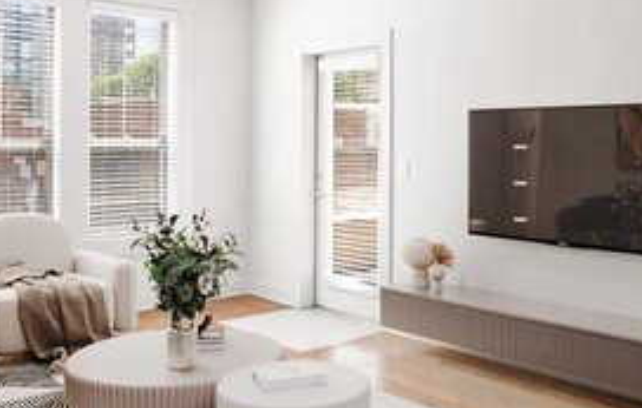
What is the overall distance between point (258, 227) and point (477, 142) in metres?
2.66

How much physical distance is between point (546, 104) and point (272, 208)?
115 inches

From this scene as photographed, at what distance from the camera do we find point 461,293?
509 cm

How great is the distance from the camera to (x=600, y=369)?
13.3 feet

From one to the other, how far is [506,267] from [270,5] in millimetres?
3231

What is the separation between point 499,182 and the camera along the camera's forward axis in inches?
195

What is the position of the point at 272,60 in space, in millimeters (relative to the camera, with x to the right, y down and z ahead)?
(-403, -1246, 6891)

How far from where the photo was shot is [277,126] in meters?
6.86

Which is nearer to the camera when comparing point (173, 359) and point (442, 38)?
point (173, 359)

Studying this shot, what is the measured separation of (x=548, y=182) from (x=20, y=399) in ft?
10.1

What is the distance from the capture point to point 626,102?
14.1 feet

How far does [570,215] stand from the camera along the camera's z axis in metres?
4.53

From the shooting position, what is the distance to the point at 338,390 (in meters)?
3.11

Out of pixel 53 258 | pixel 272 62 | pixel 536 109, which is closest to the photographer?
pixel 536 109

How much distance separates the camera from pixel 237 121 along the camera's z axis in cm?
714

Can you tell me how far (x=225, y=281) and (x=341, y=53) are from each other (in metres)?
2.26

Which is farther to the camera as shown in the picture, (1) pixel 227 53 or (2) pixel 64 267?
(1) pixel 227 53

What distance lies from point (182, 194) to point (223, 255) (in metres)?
3.37

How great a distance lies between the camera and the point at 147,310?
6.56 meters

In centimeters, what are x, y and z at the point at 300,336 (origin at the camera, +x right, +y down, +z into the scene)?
(-12, 90, 570)

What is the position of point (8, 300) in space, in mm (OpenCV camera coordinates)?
(-1823, 551, 4971)

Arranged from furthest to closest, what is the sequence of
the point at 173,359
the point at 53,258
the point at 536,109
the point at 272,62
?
the point at 272,62
the point at 53,258
the point at 536,109
the point at 173,359

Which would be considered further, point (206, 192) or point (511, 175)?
point (206, 192)
